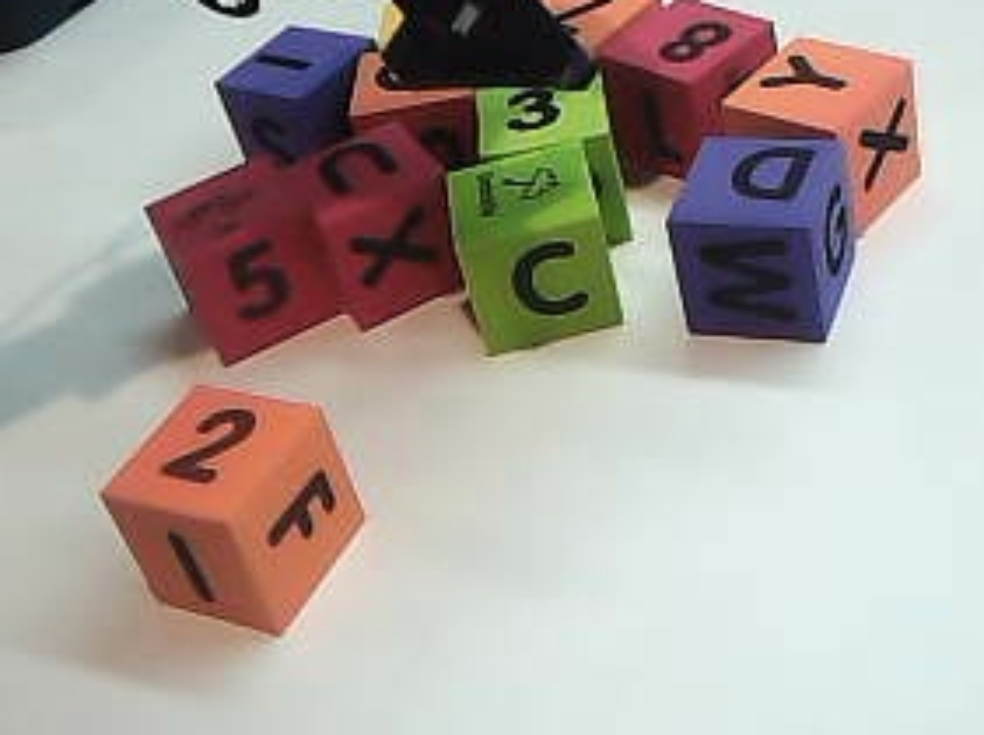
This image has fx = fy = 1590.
**Quick check: is the green cube at (527, 211) more than 9.6 cm wide? True or false?**
False.

**Is the orange block at (236, 509) too wide to fit between gripper fingers opened all the way to 10 cm? True or false?**
False.

**If the robot picked up the orange block at (236, 509), which horizontal direction would it need to carry it to reach the green cube at (527, 211)?**
right

